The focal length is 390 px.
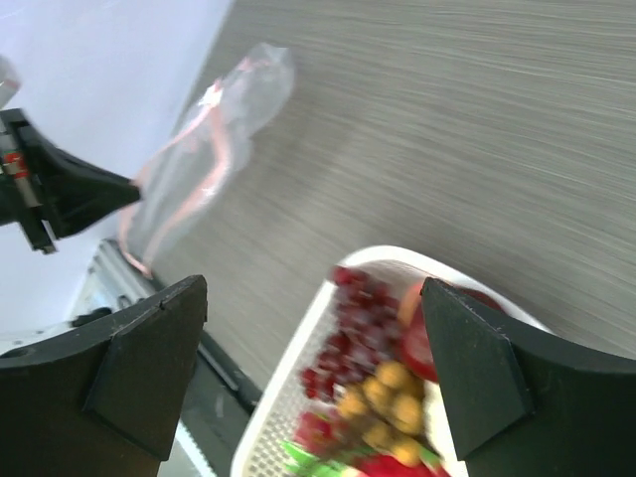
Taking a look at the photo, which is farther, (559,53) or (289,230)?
(289,230)

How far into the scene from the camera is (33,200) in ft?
0.959

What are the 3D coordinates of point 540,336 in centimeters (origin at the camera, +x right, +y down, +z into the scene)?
(5.0, 2.2, 8.7)

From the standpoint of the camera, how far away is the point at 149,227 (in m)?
0.760

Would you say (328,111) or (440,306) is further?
(328,111)

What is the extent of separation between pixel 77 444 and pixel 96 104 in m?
0.791

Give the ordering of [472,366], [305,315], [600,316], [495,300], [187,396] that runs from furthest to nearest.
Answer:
[187,396], [305,315], [600,316], [495,300], [472,366]

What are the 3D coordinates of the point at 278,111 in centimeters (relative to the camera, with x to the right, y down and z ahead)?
(-6.3, -19.7, 60.6)

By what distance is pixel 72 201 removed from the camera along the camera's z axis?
331 millimetres

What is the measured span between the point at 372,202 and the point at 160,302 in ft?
1.306

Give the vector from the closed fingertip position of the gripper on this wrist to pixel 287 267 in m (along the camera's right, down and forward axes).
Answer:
(-0.042, 0.024, 0.397)

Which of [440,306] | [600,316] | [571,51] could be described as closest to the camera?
[440,306]

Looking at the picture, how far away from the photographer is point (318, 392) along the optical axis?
0.417m

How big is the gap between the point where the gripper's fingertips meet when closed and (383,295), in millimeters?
233

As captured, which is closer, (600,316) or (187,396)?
(600,316)

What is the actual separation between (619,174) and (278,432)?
0.439m

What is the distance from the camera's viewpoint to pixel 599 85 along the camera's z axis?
0.366 meters

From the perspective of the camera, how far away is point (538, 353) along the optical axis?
7.5cm

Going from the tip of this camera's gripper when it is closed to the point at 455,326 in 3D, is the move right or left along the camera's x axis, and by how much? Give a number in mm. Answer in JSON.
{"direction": "right", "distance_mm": 42}

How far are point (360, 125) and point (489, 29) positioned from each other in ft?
0.596

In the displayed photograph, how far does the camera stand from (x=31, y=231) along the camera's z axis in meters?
0.302

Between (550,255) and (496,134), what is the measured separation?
13.9 centimetres

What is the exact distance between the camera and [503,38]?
0.425 metres

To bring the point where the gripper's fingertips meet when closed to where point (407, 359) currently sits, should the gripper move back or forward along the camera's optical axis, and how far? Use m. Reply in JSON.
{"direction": "forward", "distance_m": 0.143}

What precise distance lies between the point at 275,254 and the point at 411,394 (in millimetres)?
283

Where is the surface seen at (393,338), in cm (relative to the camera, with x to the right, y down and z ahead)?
(6.7, 9.1, 35.4)

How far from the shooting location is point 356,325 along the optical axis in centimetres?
35.6
